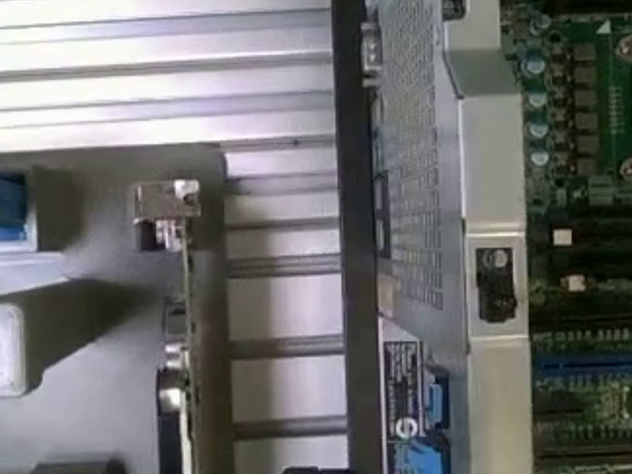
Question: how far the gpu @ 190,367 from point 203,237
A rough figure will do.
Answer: 9 centimeters or so.

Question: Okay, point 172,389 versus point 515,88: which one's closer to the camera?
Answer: Point 515,88, by the look of it.

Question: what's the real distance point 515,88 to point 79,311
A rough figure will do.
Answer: Roughly 20 centimeters in a straight line.

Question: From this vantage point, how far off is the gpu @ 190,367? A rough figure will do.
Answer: About 29 centimeters from the camera.

